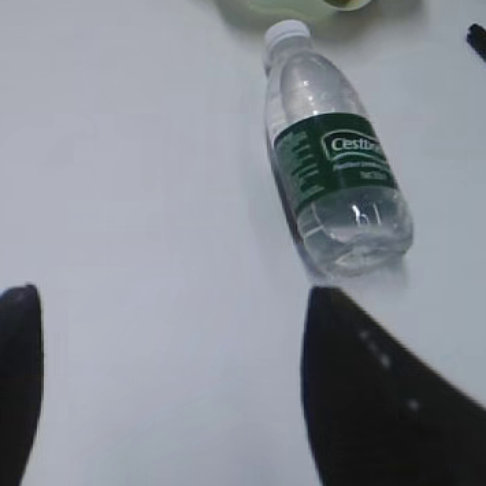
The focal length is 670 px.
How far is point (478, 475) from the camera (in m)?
0.066
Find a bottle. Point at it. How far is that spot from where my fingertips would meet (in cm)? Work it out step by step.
Where the fingertips would meet: at (171, 353), depth ≈ 12.0 cm
Bottle: at (345, 200), depth ≈ 35.6 cm
Forward = object depth - fingertip depth = 35.6 - 12.0 = 23.6 cm
Right of the fingertips ≈ 9.7 cm
Down from the fingertips ≈ -1.1 cm
Straight-line distance = √(forward² + right² + down²) = √(23.6² + 9.7² + (-1.1)²) = 25.5 cm
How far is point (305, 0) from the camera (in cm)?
46.8
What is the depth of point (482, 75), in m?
0.487
